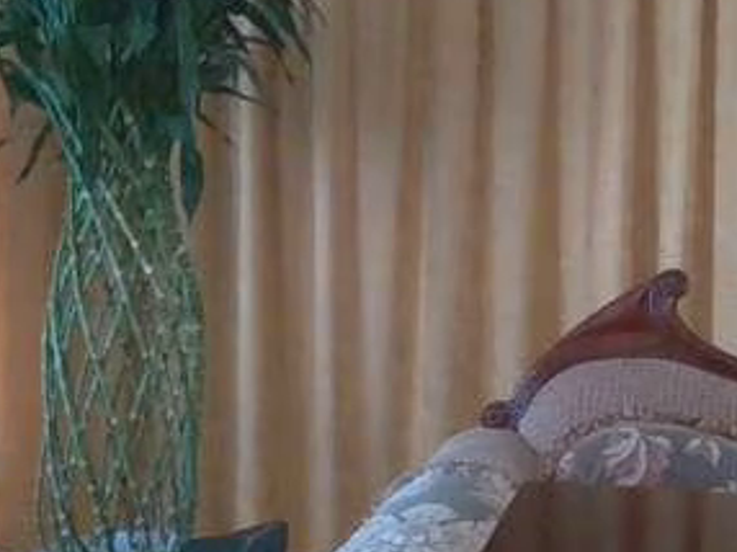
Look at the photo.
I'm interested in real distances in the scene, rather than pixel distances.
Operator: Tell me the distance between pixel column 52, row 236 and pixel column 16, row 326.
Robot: 0.27 m
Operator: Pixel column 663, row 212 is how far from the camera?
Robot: 2.31 m
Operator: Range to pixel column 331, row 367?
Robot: 2.53 m
